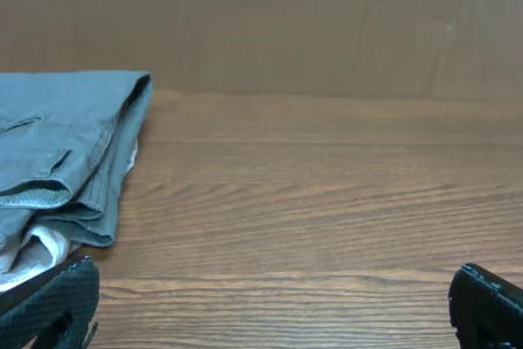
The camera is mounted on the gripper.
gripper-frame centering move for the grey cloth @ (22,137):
Left 206 mm, down 53 mm
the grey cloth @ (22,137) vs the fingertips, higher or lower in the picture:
Higher
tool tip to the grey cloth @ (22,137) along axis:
199 mm
